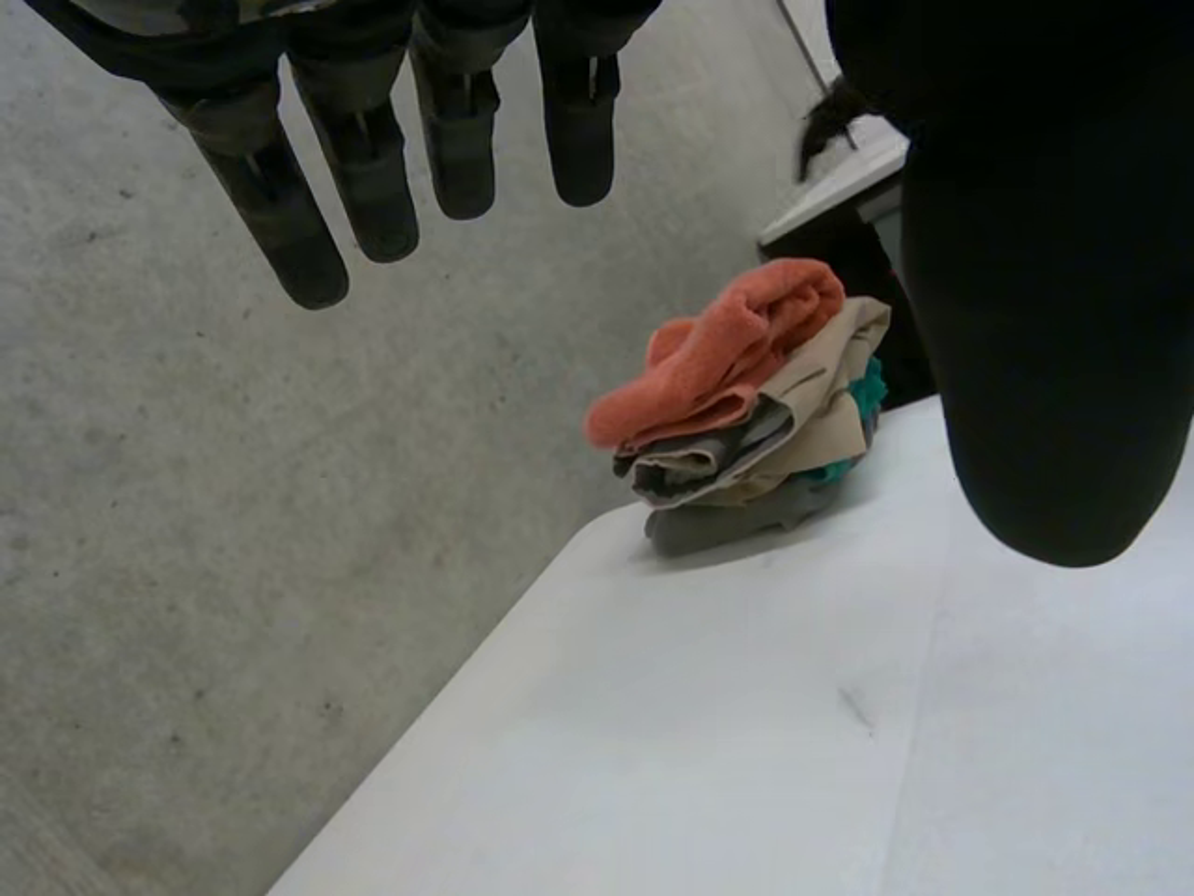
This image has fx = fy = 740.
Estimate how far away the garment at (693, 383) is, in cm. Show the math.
Actual span ~ 22.5 cm
Edge pixels: (635, 451), (800, 260)
Span in the image = sqrt((800 - 635)**2 + (451 - 260)**2) = 252 px
Depth = focal length * actual span / span in the image = 740 * 22.5 / 252 = 66.1 cm
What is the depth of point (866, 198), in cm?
159.9
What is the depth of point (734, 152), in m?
1.80
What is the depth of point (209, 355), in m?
0.73
